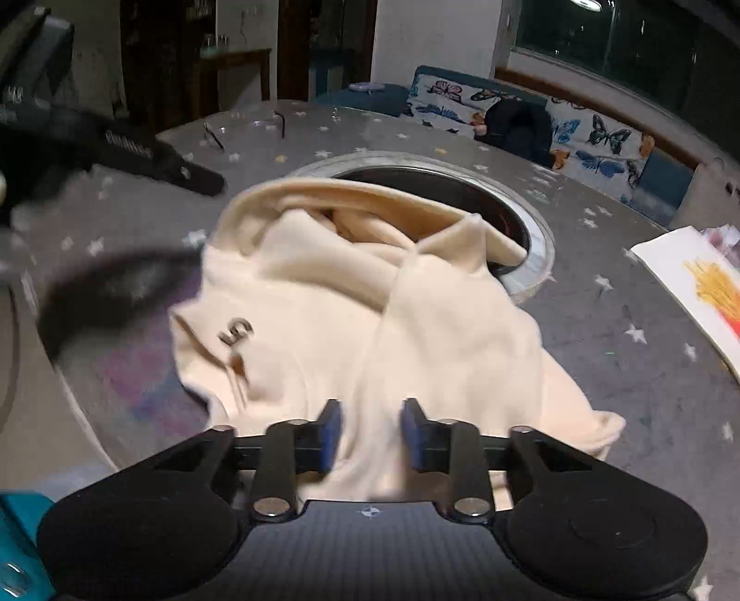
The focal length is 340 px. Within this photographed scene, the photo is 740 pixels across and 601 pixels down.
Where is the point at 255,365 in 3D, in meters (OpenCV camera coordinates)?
(-0.057, 0.020, 0.160)

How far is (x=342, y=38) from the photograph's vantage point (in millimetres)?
2906

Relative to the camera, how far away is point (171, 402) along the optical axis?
6.70 inches

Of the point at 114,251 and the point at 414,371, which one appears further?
the point at 114,251

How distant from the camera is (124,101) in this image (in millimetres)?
2975

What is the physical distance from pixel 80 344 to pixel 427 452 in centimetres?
25.2

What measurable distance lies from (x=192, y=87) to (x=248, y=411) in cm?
262.0

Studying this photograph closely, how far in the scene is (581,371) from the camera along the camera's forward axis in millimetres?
209

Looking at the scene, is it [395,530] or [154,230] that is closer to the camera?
[395,530]

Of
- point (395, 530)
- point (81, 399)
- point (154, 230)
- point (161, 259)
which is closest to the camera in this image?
point (395, 530)

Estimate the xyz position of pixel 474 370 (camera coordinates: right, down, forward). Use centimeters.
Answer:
(4.9, 2.2, 15.9)

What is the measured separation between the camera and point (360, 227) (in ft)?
0.694

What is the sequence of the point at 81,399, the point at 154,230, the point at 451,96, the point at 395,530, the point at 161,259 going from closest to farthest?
1. the point at 395,530
2. the point at 81,399
3. the point at 161,259
4. the point at 154,230
5. the point at 451,96

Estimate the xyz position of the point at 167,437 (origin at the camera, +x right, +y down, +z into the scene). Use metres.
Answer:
(-0.111, 0.061, 0.156)

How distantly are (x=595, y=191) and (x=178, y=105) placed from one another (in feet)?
13.510

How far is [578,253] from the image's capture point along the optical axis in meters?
0.317

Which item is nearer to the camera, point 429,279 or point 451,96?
point 429,279

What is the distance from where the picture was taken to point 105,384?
0.559ft

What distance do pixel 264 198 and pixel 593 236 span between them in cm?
37.5

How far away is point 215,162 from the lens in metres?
0.404

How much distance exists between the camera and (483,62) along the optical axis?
4.908 feet

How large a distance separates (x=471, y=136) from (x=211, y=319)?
169.3 cm

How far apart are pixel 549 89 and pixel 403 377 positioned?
228.7cm
